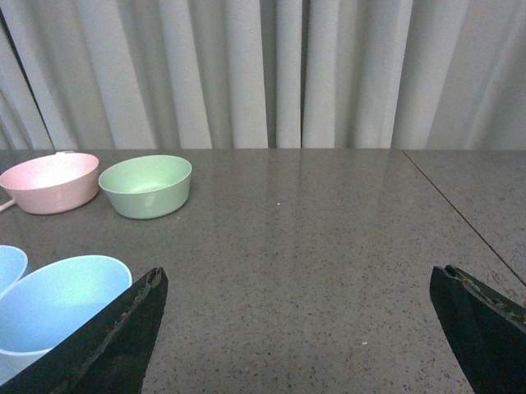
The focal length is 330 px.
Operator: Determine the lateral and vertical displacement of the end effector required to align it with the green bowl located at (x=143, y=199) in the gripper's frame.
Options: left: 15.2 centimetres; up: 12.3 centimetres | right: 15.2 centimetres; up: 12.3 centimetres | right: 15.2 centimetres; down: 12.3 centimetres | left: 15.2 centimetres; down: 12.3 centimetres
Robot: left: 15.2 centimetres; down: 12.3 centimetres
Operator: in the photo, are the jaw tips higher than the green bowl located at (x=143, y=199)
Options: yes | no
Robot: no
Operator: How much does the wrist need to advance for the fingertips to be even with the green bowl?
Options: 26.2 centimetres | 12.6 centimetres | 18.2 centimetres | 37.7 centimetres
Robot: 26.2 centimetres
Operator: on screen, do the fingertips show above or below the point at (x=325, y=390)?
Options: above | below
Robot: above
